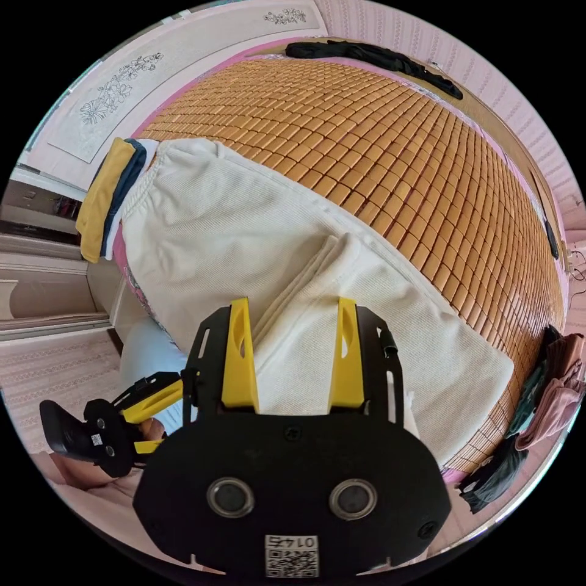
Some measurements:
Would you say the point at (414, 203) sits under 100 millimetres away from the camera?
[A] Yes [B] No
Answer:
[B] No
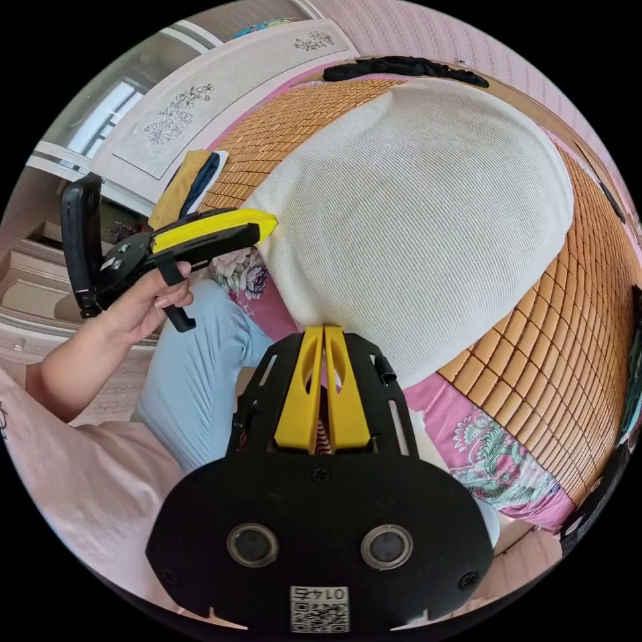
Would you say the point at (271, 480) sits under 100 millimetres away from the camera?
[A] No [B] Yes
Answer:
[B] Yes
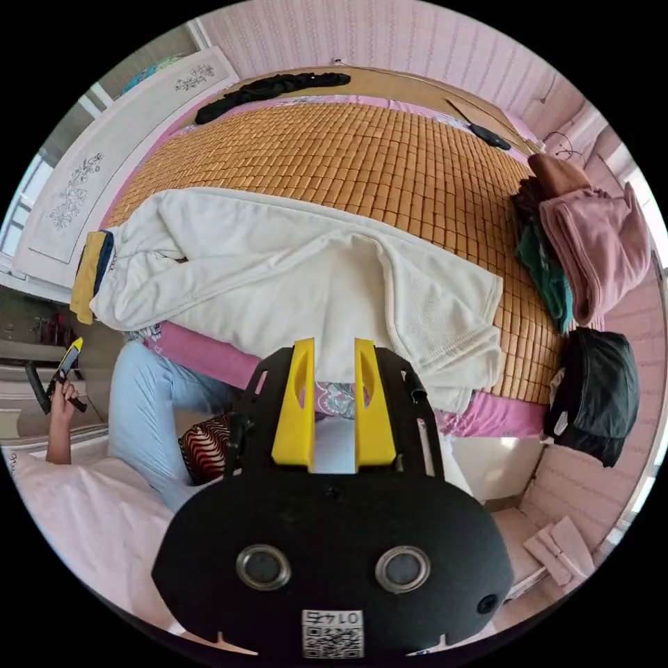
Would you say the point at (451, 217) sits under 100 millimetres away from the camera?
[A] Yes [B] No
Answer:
[B] No
